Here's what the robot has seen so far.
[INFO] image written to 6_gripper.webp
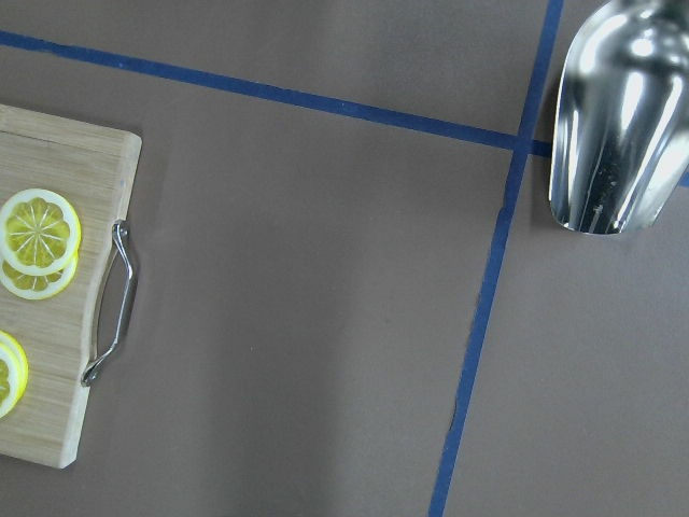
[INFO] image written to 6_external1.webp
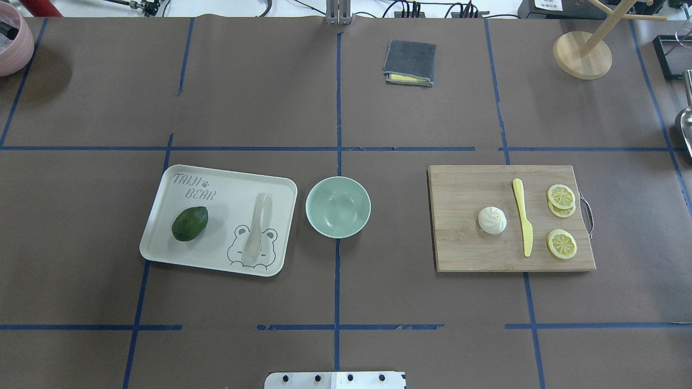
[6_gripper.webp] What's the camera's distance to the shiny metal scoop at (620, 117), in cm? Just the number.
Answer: 31.5
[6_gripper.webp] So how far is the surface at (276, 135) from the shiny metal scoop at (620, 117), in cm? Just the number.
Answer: 22.6
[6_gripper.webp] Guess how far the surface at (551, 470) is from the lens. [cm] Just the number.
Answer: 34.6
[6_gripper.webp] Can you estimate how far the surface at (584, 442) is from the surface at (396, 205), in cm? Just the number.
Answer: 21.0
